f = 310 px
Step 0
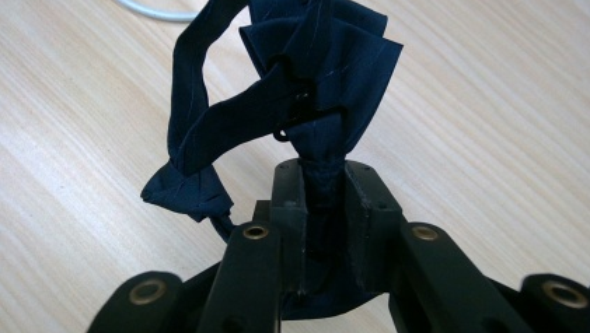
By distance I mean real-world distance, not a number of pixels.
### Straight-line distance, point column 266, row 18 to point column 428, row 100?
about 16.4 cm

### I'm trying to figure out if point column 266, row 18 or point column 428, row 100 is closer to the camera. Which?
point column 266, row 18

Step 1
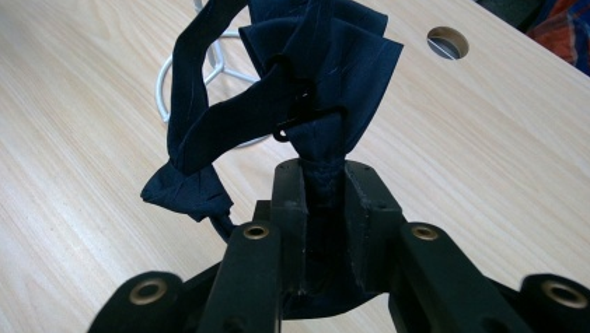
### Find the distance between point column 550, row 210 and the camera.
about 28.2 cm

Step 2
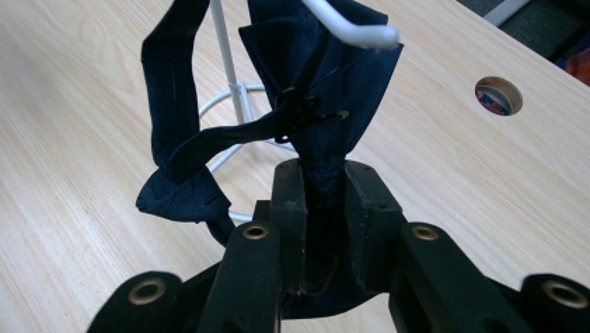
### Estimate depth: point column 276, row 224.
about 7.5 cm

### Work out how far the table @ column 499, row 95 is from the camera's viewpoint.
about 32.4 cm

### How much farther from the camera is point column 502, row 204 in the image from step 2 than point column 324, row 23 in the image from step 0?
18.8 cm

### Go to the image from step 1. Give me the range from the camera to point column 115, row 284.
about 23.1 cm

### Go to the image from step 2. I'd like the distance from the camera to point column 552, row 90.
about 32.0 cm

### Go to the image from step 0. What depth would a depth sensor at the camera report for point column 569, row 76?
about 23.0 cm

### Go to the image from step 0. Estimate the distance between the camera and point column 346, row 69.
about 8.8 cm

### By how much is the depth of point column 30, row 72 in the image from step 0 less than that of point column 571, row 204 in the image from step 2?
7.7 cm

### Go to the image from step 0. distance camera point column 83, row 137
about 18.9 cm

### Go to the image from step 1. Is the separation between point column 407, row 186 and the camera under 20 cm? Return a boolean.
false

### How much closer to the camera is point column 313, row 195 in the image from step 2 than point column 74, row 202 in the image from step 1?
15.7 cm

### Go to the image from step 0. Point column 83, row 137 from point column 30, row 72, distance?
about 5.8 cm

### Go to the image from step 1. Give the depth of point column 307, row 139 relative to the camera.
about 9.0 cm

